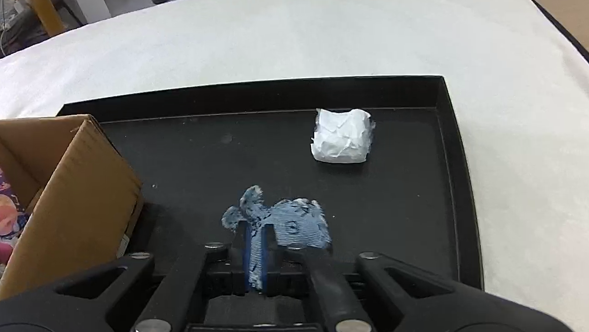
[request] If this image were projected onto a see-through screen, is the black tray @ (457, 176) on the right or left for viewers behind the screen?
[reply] left
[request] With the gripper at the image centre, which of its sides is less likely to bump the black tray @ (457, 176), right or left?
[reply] left
